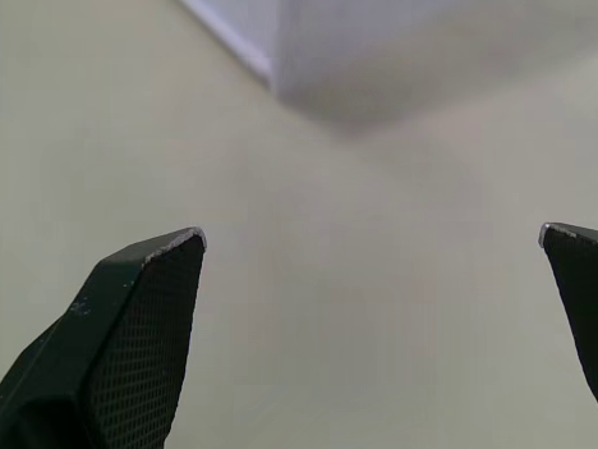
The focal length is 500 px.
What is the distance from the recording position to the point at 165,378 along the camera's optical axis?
8.1cm

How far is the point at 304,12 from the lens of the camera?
0.713 ft

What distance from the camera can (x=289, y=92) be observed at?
9.88 inches

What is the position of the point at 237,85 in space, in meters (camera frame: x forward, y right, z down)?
(0.251, -0.031, -0.070)

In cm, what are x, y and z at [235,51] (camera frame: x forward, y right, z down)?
(25.7, -3.3, -8.9)

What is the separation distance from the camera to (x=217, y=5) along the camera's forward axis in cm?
25.0

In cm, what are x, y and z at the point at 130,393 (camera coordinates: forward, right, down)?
(6.8, -2.2, 2.2)

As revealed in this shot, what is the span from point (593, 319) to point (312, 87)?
0.644 feet

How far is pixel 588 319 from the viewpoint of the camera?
8.4 cm

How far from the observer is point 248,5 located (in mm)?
232

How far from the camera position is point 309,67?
250 millimetres

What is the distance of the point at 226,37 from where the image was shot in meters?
0.256

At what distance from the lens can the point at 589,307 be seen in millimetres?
84
